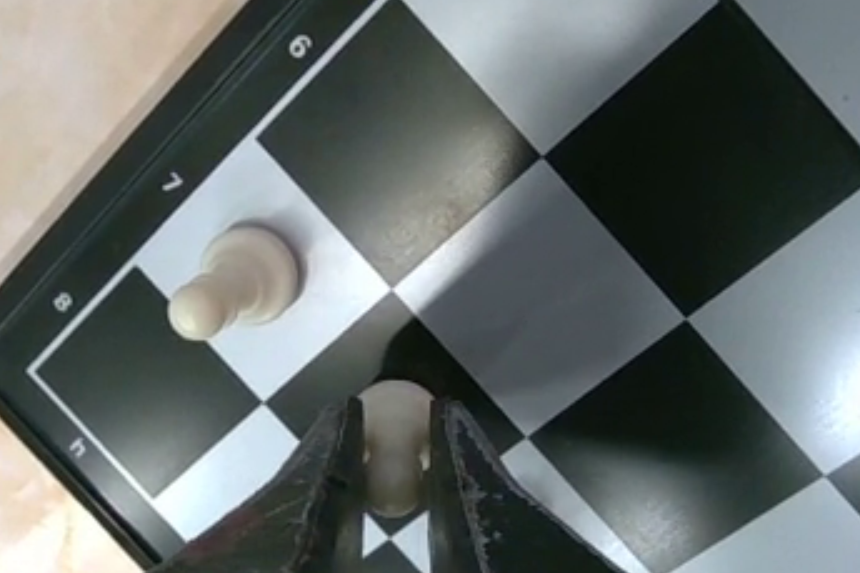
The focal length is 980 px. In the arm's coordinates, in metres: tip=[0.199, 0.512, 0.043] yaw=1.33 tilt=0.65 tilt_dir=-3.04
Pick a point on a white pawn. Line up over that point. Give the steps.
White pawn: pixel (248, 281)
Where the gripper would land: (400, 417)
Offset right in the image ≈ -0.023 m
Offset up in the image ≈ 0.020 m
Image right, in the arm's axes = (cos(yaw), sin(yaw)) = (cos(1.33), sin(1.33)) = (0.238, 0.971)
Image up, in the arm's axes = (-sin(yaw), cos(yaw)) = (-0.971, 0.238)
Move = offset right · image right + offset up · image up = -0.023 · (0.238, 0.971) + 0.020 · (-0.971, 0.238) = (-0.025, -0.018) m
Target = tip + move = (0.199, 0.512) + (-0.025, -0.018) = (0.174, 0.494) m
Length of the move = √((-0.025)² + (-0.018)²) = 0.031 m
Lined up before moving (within 0.02 m)? 0.031 ≥ 0.02, so no
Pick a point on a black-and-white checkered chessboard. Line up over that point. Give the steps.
Black-and-white checkered chessboard: pixel (763, 148)
Where the gripper would land: (400, 417)
Offset right in the image ≈ 0.050 m
Offset up in the image ≈ 0.042 m
Image right, in the arm's axes = (cos(yaw), sin(yaw)) = (cos(1.33), sin(1.33)) = (0.238, 0.971)
Image up, in the arm's axes = (-sin(yaw), cos(yaw)) = (-0.971, 0.238)
Move = offset right · image right + offset up · image up = 0.050 · (0.238, 0.971) + 0.042 · (-0.971, 0.238) = (-0.029, 0.059) m
Target = tip + move = (0.199, 0.512) + (-0.029, 0.059) = (0.170, 0.571) m
Length of the move = √((-0.029)² + 0.059²) = 0.066 m
Lined up before moving (within 0.02 m)? 0.066 ≥ 0.02, so no
